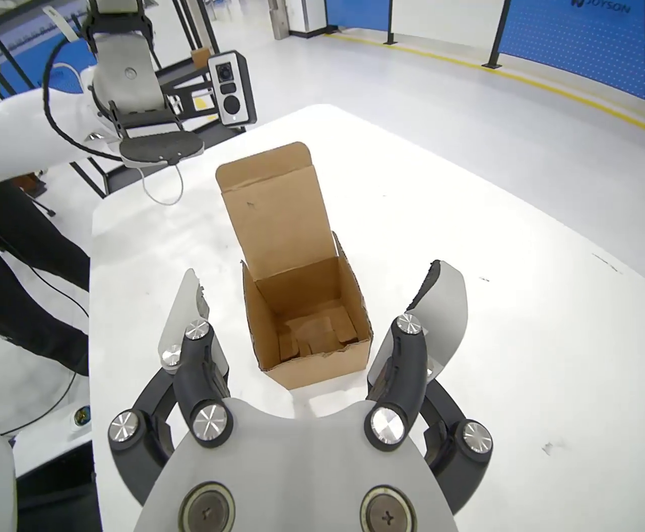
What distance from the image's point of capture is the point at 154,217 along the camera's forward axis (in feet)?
1.466

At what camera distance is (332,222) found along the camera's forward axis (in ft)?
1.173

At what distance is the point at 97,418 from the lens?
25.5 cm

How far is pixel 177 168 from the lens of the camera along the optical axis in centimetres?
52.9

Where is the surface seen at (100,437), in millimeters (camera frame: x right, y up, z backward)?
(-211, -177, -242)

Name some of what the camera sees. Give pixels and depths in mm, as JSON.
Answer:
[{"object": "open-topped carton", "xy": [297, 272], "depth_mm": 237}]

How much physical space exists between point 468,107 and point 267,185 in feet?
7.559

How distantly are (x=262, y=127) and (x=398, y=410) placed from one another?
0.659m

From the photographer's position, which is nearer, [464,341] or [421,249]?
[464,341]

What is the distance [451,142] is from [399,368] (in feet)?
6.292

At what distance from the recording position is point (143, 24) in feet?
0.592

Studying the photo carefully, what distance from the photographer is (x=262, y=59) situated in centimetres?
317.0

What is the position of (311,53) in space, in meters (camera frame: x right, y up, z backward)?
(0.061, 2.756, -3.020)

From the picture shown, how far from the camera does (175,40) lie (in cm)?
307.6

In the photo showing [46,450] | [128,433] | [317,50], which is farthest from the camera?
[317,50]

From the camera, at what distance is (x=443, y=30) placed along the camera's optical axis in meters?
2.304

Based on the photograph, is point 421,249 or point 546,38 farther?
point 546,38

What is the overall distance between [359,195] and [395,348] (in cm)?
33.7
